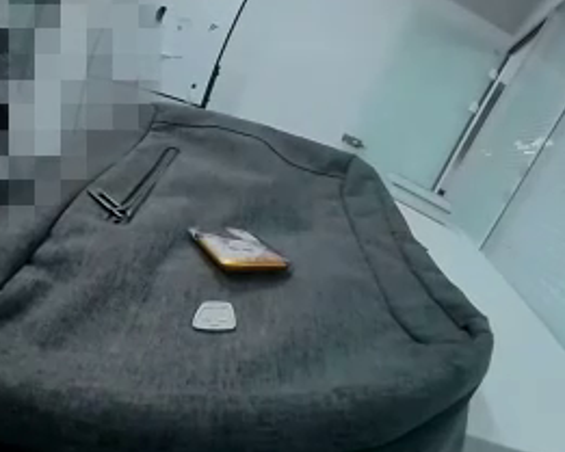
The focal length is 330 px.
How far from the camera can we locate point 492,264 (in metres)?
0.794

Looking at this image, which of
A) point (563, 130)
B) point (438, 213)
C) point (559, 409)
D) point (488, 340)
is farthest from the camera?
point (438, 213)

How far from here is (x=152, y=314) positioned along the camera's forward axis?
0.156 m

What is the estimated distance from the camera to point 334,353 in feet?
0.476

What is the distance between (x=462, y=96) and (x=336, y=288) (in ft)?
9.944

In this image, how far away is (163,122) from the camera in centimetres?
38.6

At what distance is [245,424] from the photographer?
7.6 cm

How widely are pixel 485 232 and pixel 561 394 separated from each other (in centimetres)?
83.3

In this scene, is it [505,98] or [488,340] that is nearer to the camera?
[488,340]

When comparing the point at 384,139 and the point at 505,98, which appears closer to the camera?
the point at 505,98

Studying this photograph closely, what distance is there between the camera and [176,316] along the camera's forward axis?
0.157 meters

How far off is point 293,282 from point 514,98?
1.825 metres

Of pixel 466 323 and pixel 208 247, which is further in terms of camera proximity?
pixel 208 247

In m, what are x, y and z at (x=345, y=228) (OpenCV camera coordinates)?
(0.058, 0.001, 0.320)

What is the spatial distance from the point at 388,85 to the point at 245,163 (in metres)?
2.847

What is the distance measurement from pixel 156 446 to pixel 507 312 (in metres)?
0.504

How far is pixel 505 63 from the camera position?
7.996 ft

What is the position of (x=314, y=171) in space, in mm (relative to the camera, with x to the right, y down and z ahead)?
(37, -65, 416)

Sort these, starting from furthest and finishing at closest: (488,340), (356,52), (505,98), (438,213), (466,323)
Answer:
(356,52) > (505,98) > (438,213) > (466,323) > (488,340)

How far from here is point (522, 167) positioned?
0.896 m

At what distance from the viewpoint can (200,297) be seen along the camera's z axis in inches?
6.83

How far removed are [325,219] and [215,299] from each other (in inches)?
7.21

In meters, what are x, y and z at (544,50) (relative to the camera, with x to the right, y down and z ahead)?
(1.176, -1.020, 1.339)
